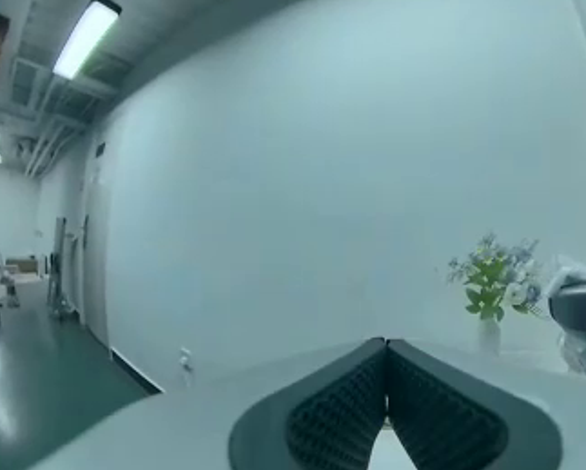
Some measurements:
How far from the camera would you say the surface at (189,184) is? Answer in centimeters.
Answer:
Depth: 145.4 centimeters.
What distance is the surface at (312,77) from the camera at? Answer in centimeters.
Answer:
Maybe 99.6 centimeters.
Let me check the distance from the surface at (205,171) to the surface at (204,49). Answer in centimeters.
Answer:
I get 86.9 centimeters.
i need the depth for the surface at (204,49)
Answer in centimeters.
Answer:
Roughly 156.4 centimeters.
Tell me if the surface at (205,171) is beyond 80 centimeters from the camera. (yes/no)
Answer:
yes
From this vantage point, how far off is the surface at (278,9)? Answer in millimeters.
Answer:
1184 millimeters or so.
